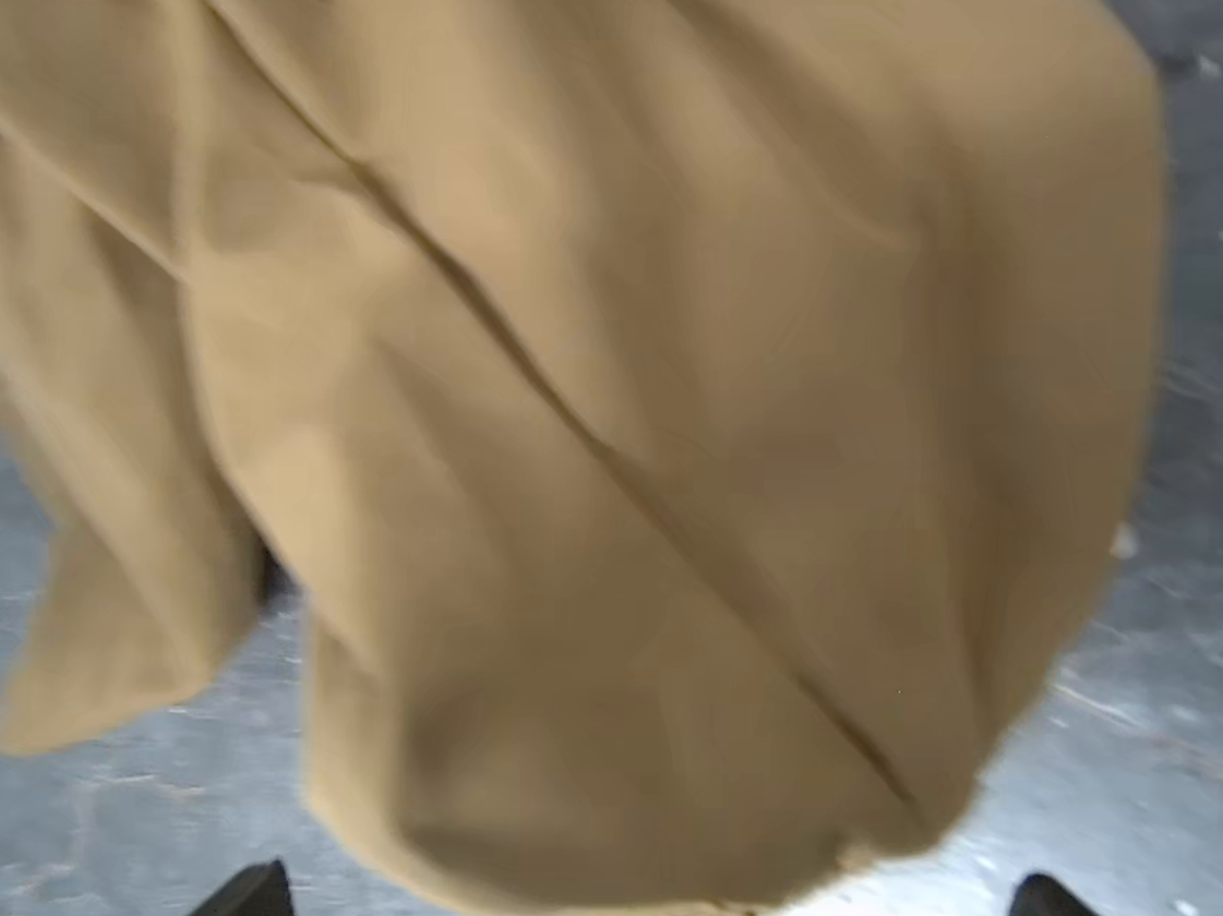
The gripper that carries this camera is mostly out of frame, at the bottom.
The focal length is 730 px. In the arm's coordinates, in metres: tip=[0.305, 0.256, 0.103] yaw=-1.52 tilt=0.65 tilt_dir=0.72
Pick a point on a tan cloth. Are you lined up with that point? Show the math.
Tan cloth: pixel (530, 219)
Going straight down, the gripper lands at: (809, 710)
Gap right in the image ≈ -0.033 m
Gap up in the image ≈ 0.096 m
Image right, in the arm's axes = (cos(yaw), sin(yaw)) = (cos(-1.52), sin(-1.52)) = (0.051, -0.999)
Image up, in the arm's axes = (-sin(yaw), cos(yaw)) = (0.999, 0.051)
Move = gap right × image right + gap up × image up = -0.033 × (0.051, -0.999) + 0.096 × (0.999, 0.051) = (0.094, 0.038) m
Target = tip + move = (0.305, 0.256) + (0.094, 0.038) = (0.399, 0.294) m
Distance to move = √(0.094² + 0.038²) = 0.101 m
Lined up (within 0.02 m)? 0.101 ≥ 0.02, so no
